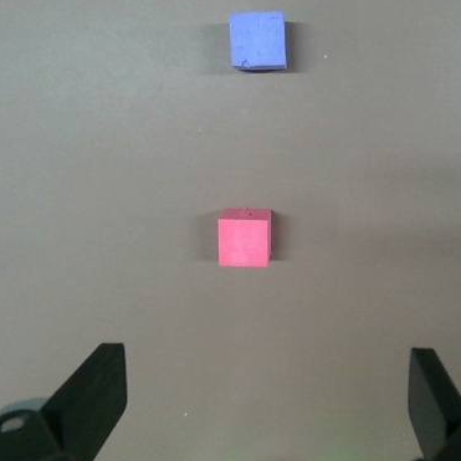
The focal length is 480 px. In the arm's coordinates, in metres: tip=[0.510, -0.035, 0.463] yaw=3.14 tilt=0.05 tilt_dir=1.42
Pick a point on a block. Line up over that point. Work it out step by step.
Block: at (257, 31)
Where the gripper would land: (293, 193)
Error right in the picture: about -0.033 m
Error up in the picture: about 0.191 m
Picture right, in the arm's axes = (cos(yaw), sin(yaw)) = (cos(3.14), sin(3.14)) = (-1.000, 0.002)
Picture up, in the arm's axes = (-sin(yaw), cos(yaw)) = (-0.002, -1.000)
Move = error right * picture right + error up * picture up = -0.033 * (-1.000, 0.002) + 0.191 * (-0.002, -1.000) = (0.033, -0.191) m
New position = tip + move = (0.510, -0.035) + (0.033, -0.191) = (0.543, -0.226) m
Length of the move = sqrt(0.033^2 + (-0.191)^2) = 0.194 m
Lined up before the move (within 0.02 m)? 0.194 >= 0.02, so no
